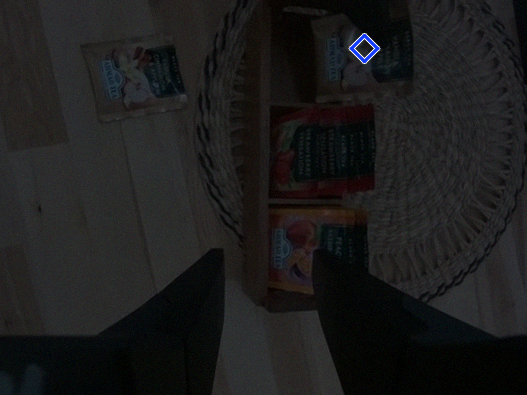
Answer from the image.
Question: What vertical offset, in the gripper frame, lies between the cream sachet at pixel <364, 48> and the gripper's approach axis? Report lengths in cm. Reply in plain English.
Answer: In the eye-in-hand camera, the up/down gap between the gripper's aim and the cream sachet at pixel <364, 48> is 6.8 cm up.

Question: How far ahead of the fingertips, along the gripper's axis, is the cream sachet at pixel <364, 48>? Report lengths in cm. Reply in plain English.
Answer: Looking down the gripper's axis, the fingertips are behind the cream sachet at pixel <364, 48> by 19.8 cm.

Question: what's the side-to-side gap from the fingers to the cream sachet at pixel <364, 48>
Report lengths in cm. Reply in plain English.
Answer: The lateral move that lines the hand up with the cream sachet at pixel <364, 48> is 8.7 cm to the right.

